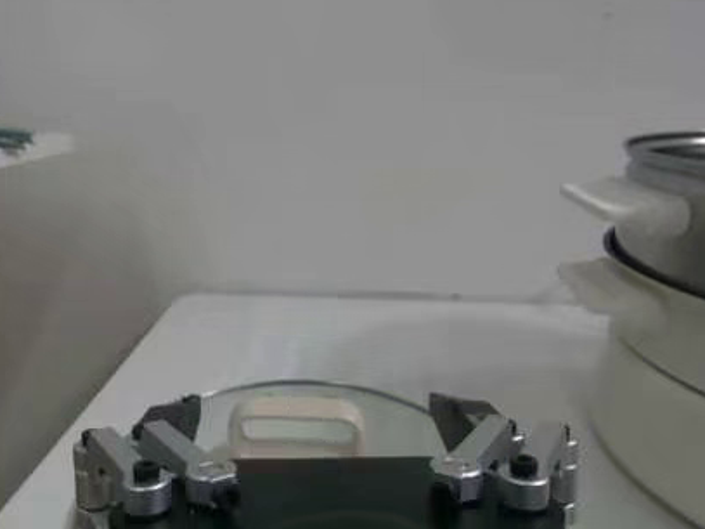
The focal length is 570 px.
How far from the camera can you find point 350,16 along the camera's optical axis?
62.9 centimetres

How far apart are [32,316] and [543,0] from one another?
73.8cm

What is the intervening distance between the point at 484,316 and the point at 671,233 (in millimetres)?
344

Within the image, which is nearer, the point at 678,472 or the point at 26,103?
the point at 678,472

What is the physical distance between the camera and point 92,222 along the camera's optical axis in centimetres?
70.1

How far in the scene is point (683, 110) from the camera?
2.165 ft

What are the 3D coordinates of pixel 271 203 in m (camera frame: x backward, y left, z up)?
(-0.693, 0.102, 0.074)

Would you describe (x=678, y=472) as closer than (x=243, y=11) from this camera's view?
Yes

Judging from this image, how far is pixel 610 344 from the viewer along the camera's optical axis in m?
0.424

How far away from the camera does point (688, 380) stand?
34.7 centimetres

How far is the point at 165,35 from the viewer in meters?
0.635

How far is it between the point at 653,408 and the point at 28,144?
0.525 meters

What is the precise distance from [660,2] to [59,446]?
709 mm

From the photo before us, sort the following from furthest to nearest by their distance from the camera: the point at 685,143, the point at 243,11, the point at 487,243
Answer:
the point at 487,243 > the point at 243,11 > the point at 685,143

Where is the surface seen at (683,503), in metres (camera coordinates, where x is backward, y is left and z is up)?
(-0.354, -0.193, -0.140)

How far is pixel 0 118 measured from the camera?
66.2cm

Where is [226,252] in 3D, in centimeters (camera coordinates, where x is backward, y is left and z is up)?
(-71.1, 16.2, 1.5)

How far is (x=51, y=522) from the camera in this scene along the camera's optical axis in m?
0.335

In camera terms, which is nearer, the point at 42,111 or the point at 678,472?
the point at 678,472

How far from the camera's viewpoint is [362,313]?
2.219 feet

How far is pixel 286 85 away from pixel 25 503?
492mm

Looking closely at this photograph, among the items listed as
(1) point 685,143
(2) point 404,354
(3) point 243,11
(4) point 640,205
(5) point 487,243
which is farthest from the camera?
(5) point 487,243

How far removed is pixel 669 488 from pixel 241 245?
1.656 ft
